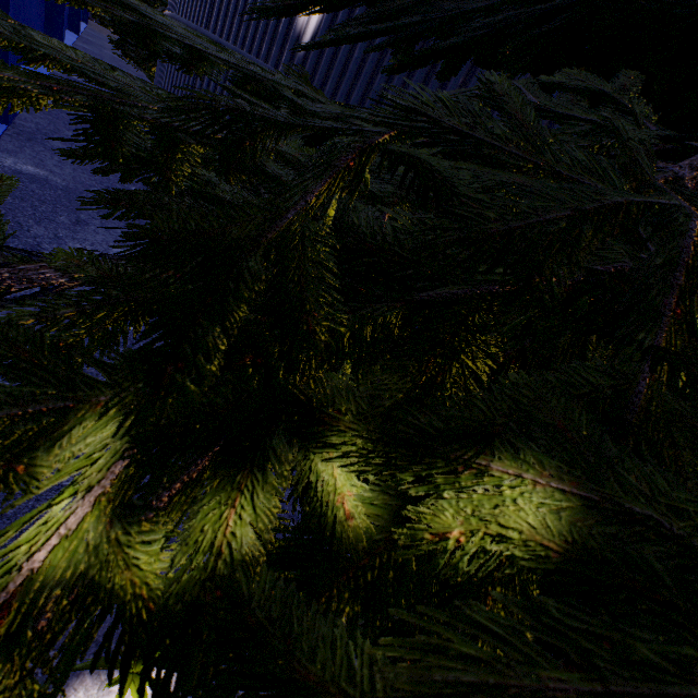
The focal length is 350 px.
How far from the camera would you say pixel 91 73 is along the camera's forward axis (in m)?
1.25

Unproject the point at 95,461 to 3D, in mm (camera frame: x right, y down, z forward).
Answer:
(-552, 246, 759)

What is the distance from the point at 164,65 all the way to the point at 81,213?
132 inches

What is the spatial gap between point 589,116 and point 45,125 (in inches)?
374

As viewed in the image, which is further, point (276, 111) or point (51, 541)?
point (276, 111)

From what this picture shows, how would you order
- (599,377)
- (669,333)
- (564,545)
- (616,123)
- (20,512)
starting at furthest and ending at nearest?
(20,512)
(616,123)
(669,333)
(599,377)
(564,545)

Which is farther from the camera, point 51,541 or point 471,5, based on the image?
point 471,5

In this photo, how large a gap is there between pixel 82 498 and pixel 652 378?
137 centimetres

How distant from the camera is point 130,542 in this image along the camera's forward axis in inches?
29.0

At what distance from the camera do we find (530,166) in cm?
126

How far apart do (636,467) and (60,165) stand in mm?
8338

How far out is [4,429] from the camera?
71cm

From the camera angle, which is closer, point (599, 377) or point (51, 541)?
point (51, 541)

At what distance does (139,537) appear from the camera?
747 mm

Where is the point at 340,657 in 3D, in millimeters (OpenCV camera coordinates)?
(-13, 482, 546)

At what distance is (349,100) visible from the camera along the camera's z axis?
3.92 meters

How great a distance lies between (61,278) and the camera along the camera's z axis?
0.94 m

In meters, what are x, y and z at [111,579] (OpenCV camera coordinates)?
(-0.48, 0.46, 0.70)

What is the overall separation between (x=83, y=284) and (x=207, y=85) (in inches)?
223

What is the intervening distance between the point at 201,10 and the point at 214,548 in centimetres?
711

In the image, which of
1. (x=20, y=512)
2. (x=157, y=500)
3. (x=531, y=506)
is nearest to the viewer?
(x=531, y=506)

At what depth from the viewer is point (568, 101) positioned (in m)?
2.12

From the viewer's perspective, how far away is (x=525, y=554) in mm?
602
